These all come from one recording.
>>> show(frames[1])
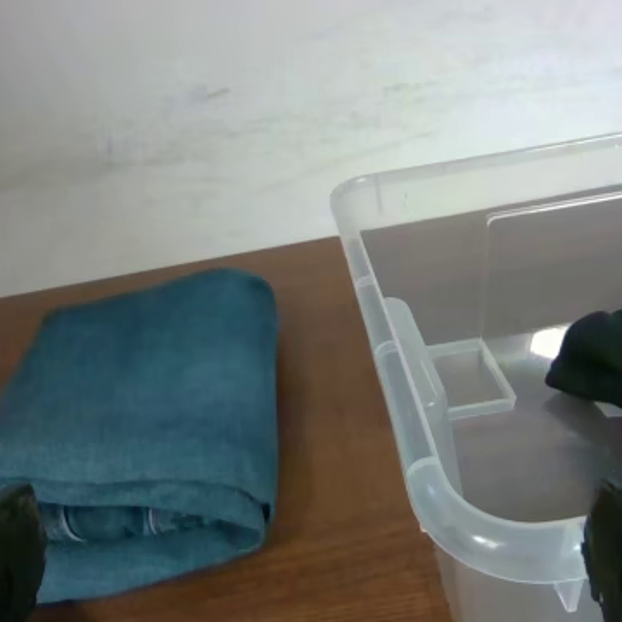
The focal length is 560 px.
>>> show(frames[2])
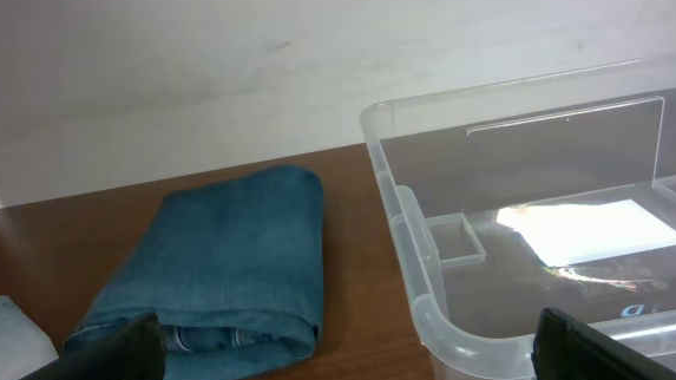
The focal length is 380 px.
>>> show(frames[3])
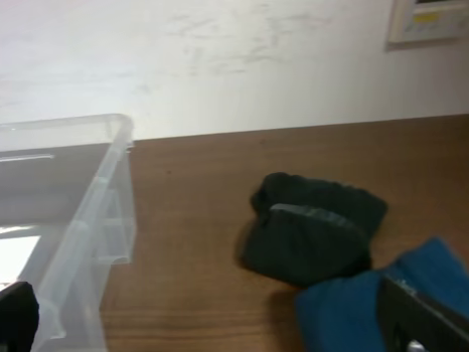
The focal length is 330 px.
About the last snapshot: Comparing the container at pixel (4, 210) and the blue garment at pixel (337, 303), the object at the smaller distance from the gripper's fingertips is the blue garment.
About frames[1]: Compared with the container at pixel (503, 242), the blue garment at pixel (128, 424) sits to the left in the photo.
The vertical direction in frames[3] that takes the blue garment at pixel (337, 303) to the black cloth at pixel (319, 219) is up.
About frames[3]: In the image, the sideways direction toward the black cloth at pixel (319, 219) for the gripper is right.
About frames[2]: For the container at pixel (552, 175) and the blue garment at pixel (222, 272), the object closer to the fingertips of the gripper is the blue garment.
